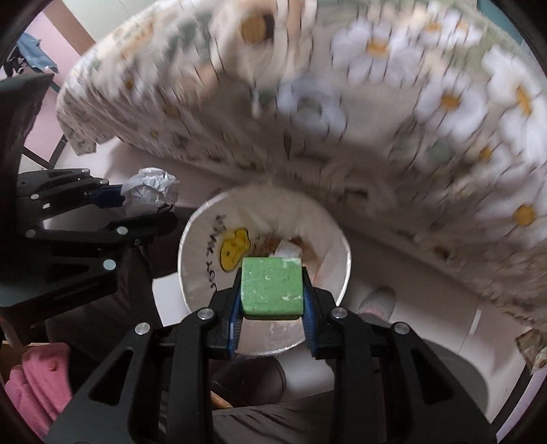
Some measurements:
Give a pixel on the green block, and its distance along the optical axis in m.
(x=272, y=285), 0.094 m
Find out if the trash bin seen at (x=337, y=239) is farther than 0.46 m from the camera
No.
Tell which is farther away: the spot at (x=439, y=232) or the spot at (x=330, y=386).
The spot at (x=330, y=386).
